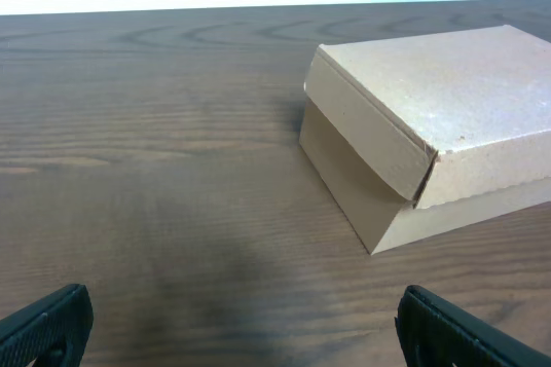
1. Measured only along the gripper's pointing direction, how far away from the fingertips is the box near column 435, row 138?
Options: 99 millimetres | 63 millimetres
99 millimetres
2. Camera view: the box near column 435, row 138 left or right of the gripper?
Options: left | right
right
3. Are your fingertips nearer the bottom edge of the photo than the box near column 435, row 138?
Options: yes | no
yes
